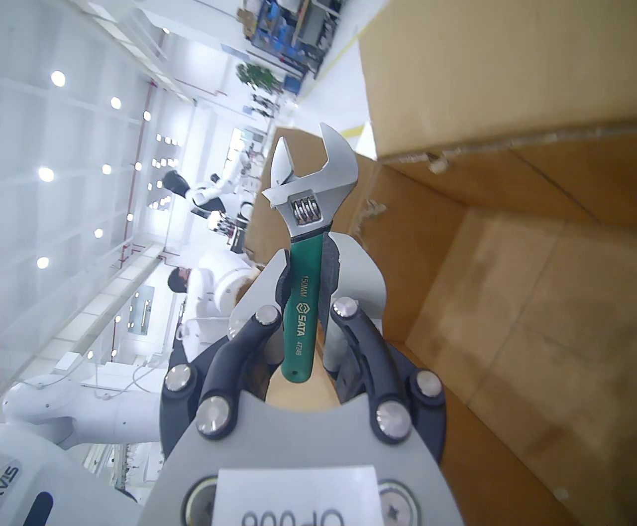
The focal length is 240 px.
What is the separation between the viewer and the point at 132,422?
1.287 ft

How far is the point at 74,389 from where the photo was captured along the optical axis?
390 millimetres

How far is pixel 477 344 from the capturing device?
10.20 inches

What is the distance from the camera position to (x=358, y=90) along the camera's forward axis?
8.012 feet

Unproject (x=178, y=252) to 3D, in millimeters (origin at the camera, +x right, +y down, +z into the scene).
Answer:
(-3805, -1, 6767)

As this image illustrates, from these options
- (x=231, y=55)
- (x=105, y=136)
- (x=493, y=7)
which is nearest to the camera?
(x=493, y=7)

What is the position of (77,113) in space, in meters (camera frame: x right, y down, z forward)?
(-4.184, -2.485, 3.925)

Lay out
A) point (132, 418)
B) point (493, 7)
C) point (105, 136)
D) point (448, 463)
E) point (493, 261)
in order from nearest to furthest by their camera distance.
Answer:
point (493, 7) < point (448, 463) < point (493, 261) < point (132, 418) < point (105, 136)

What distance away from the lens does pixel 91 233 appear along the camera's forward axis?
5.122 m

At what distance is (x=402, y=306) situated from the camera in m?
0.330

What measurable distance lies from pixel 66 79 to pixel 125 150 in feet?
7.232

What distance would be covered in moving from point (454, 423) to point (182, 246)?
7585mm

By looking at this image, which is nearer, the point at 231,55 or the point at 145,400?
the point at 145,400

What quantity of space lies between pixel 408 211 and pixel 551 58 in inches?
7.99

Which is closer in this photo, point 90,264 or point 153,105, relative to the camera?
point 90,264

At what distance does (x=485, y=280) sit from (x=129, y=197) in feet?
25.755

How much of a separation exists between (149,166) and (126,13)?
3359 millimetres

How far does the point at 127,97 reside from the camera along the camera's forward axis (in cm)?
510.5

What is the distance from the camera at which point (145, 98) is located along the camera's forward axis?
18.969 feet

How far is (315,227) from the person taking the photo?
0.402 feet

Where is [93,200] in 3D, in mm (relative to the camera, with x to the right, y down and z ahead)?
(-4722, -1129, 4932)

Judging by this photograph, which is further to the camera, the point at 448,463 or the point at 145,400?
the point at 145,400

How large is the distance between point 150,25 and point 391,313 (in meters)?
7.588
